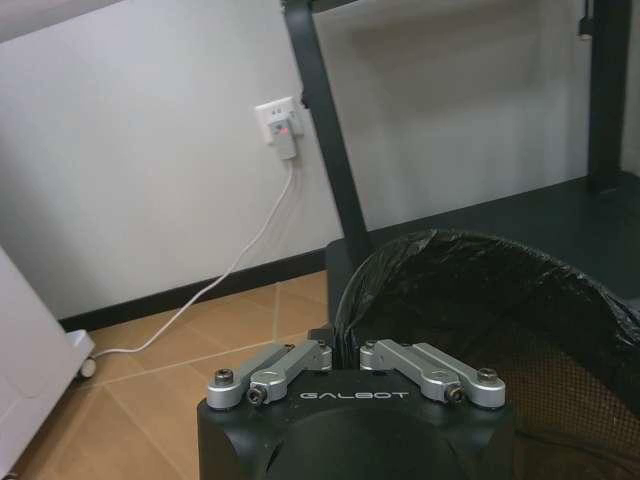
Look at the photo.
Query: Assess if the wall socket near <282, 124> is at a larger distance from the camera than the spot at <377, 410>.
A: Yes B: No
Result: A
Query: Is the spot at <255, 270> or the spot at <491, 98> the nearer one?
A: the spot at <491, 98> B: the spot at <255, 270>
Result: A
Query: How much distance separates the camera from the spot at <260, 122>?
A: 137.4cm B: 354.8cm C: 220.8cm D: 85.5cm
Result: D
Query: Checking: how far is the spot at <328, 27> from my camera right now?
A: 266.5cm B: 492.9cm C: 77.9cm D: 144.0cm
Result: C
